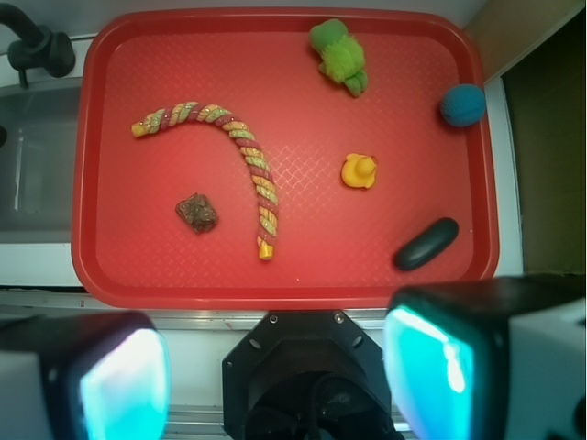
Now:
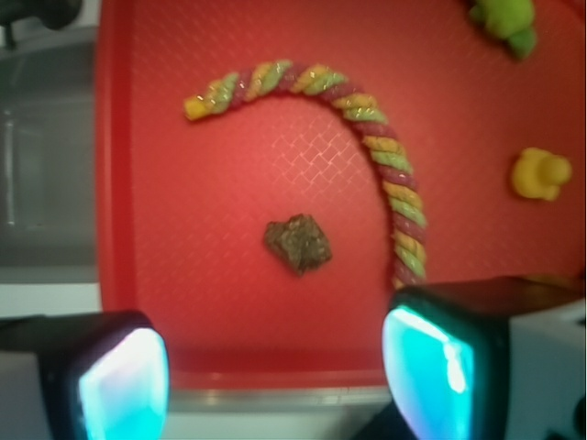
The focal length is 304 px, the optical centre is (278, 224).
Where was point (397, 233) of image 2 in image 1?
[259, 207]
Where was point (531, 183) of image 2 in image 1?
[350, 176]
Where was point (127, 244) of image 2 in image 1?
[91, 213]
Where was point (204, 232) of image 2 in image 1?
[141, 207]
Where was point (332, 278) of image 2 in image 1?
[221, 237]
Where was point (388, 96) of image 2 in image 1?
[259, 123]
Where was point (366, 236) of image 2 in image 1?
[243, 211]
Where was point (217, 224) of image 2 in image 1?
[149, 201]
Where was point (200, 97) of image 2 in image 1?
[141, 123]
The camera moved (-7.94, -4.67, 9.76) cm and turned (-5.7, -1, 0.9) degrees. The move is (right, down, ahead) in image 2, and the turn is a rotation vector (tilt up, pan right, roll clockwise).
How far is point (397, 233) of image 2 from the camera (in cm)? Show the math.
Same point in image 1: (259, 207)
Lens distortion: small
Corrected for the turn = (259, 207) rotated by (5.7, 1, -0.9) degrees = (264, 177)
Shift in x = 264 - 397 = -133 px
Pixels from centre = 264 - 278 = -14 px
Depth = (focal length · move right - pixels from centre · move ahead) / shift = (304 · (-7.94) - (-14) · 9.76) / (-133) = (-2413.76 - (-136.64)) / (-133) = -2277.12 / (-133) = 17.1 cm
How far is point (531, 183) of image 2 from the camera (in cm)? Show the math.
Same point in image 1: (350, 176)
Lens distortion: too large to triangulate
Estimated depth ≈ 16.8 cm
